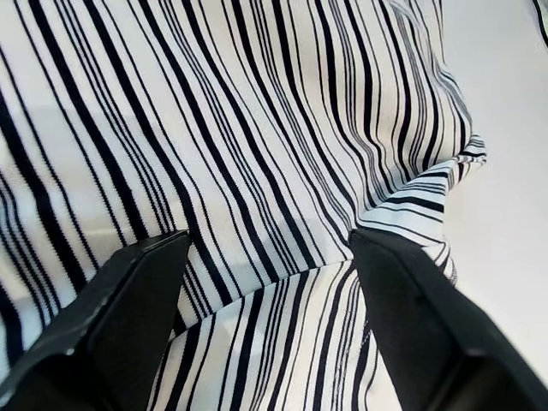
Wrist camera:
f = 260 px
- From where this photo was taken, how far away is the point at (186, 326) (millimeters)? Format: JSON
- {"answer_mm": 100}
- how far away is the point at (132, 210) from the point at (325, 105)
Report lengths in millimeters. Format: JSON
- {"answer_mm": 115}
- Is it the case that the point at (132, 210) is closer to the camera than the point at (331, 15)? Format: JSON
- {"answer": true}
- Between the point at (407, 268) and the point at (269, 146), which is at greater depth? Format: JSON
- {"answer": "point at (269, 146)"}
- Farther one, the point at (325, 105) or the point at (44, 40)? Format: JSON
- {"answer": "point at (325, 105)"}
